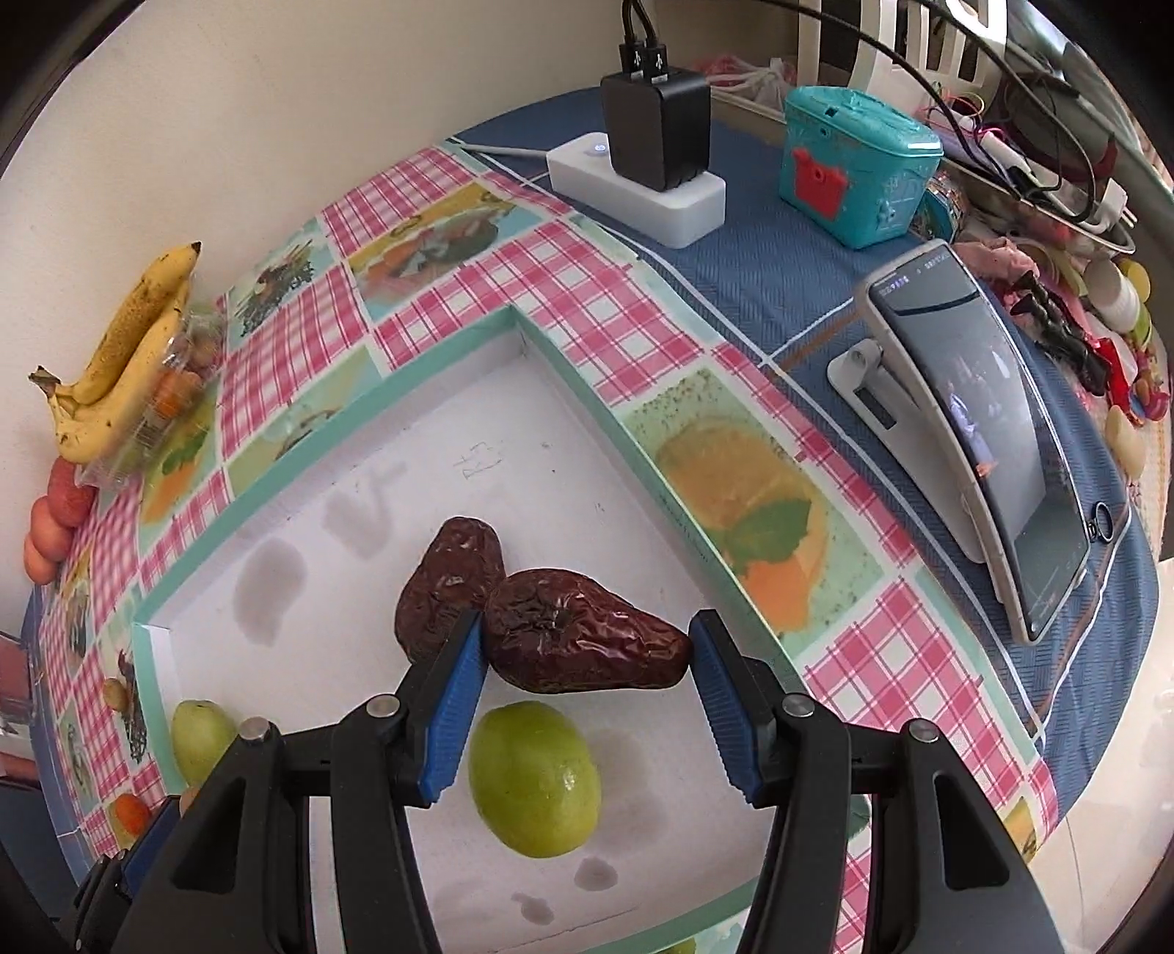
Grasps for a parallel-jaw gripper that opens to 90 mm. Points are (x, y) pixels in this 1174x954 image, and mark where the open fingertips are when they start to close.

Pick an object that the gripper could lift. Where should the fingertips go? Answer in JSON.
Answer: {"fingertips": [[460, 773], [636, 757]]}

